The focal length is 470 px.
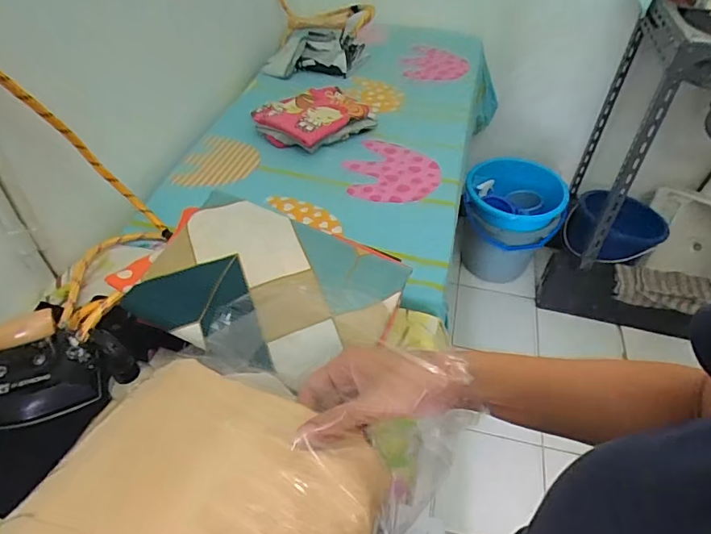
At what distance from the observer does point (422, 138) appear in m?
1.564

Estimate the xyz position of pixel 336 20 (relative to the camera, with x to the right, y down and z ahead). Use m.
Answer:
(-0.054, -0.703, 1.350)

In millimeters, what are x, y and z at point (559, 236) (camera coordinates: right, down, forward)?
(712, -106, 1653)

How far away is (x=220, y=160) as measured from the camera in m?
1.017

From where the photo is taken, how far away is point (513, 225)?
1.639 m

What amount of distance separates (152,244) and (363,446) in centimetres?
63.3

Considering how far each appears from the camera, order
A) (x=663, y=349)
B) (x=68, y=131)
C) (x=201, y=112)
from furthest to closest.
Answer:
1. (x=663, y=349)
2. (x=201, y=112)
3. (x=68, y=131)

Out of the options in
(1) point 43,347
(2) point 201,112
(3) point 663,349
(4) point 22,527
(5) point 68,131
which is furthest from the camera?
(3) point 663,349

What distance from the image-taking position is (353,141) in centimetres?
108.8

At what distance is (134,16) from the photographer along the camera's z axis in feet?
2.944

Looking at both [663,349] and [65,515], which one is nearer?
[65,515]

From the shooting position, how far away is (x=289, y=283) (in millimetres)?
626

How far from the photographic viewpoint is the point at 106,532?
291 millimetres

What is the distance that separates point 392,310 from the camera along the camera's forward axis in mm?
629

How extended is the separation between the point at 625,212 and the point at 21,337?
162.8 cm

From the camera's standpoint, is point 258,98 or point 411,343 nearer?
point 411,343

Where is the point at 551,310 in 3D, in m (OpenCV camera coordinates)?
(0.742, 0.166, 1.788)

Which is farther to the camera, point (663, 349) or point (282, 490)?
point (663, 349)

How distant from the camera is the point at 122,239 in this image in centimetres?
82.8

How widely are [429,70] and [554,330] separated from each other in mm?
1067

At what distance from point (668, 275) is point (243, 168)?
1.482 m

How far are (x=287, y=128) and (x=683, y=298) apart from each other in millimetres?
1412

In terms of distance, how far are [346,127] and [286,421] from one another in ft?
2.836
